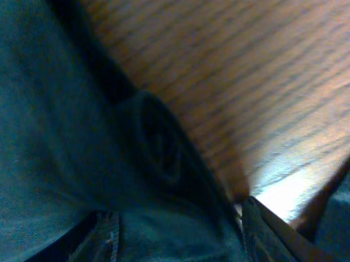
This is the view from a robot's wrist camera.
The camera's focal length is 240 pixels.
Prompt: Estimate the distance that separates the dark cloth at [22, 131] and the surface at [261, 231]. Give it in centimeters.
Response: 9.0 cm

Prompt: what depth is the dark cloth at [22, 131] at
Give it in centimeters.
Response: 8.8 cm

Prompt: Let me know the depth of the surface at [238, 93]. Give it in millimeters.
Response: 82 mm

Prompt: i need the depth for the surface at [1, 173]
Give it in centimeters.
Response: 9.4 cm

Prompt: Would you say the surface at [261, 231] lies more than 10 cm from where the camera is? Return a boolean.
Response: false

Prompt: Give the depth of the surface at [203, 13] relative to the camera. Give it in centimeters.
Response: 7.5 cm

